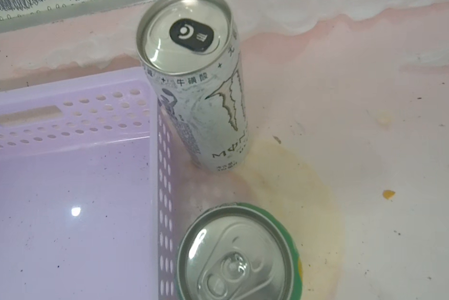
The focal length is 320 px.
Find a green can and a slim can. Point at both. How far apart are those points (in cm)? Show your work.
Green can: at (238, 263), depth: about 15.2 cm
Slim can: at (187, 44), depth: about 16.9 cm
Offset in the image plane: about 10.4 cm
Depth offset = 16.9 - 15.2 = 1.7 cm
Distance = sqrt(offset in the image plane^2 + depth offset^2) = sqrt(10.4^2 + 1.7^2) = 10.5 cm
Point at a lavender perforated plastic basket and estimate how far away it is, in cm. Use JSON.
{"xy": [12, 216], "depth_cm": 31.8}
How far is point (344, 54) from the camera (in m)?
0.309
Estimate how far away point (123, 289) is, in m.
0.268
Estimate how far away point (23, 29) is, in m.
0.421
